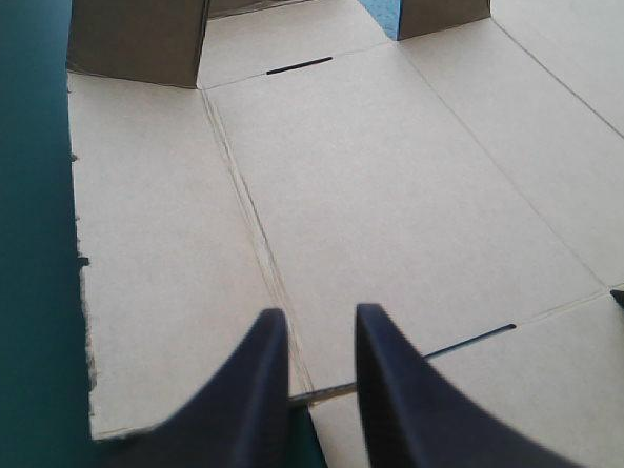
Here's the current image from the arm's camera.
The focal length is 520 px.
Which lies at the greater depth: the surface at column 64, row 115 or the surface at column 146, row 345?
=> The surface at column 64, row 115.
Which lies at the greater depth: the surface at column 385, row 46 or the surface at column 305, row 319?
=> The surface at column 385, row 46.
Let me check the distance from the surface at column 119, row 128 to the surface at column 379, row 68.
=> Around 22 cm.
Calculate the distance from the surface at column 64, row 115 to the surface at column 385, row 46.
=> Around 28 cm.
